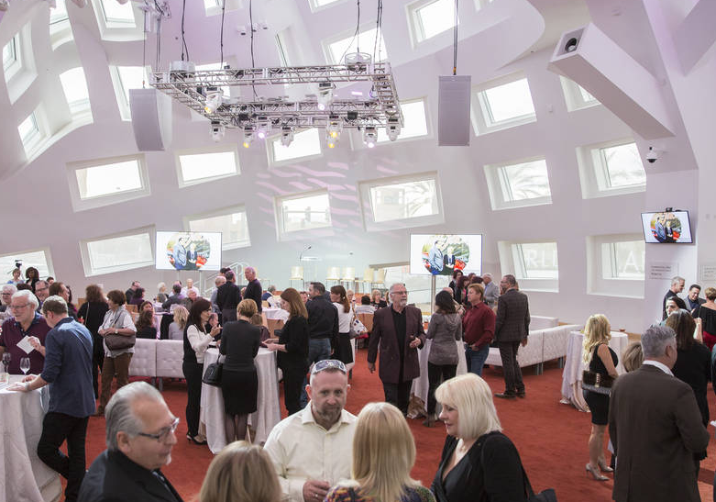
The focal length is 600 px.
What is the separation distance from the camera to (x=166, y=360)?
7.39 m

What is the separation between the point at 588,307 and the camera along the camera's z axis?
12.8 metres

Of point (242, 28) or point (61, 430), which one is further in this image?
point (242, 28)

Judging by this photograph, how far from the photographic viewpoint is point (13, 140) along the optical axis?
1382 centimetres

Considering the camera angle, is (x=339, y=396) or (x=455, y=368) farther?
(x=455, y=368)

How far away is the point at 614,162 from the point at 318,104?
20.4ft

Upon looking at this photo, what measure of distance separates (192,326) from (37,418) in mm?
1573

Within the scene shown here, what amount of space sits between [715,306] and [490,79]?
7.81 meters

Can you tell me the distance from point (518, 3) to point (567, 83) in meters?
1.86

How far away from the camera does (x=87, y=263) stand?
617 inches

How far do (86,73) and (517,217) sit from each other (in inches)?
426

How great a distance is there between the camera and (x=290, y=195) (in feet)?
54.5

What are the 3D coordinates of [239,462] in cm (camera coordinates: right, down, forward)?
(-27, 49, 138)

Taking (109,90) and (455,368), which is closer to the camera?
(455,368)

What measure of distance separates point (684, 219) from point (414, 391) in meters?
5.73

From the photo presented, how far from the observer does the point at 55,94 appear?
1500 cm

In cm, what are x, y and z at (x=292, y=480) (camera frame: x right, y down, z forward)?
(-24, 85, 221)

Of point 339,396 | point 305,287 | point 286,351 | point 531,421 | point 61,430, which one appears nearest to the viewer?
point 339,396

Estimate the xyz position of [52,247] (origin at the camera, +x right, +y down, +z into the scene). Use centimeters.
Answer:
(-770, -9, 1496)

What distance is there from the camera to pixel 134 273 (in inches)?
616

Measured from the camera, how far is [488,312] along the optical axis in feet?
21.5

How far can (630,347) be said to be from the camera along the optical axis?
11.9 feet

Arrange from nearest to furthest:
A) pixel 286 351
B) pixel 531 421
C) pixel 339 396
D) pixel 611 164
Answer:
1. pixel 339 396
2. pixel 286 351
3. pixel 531 421
4. pixel 611 164
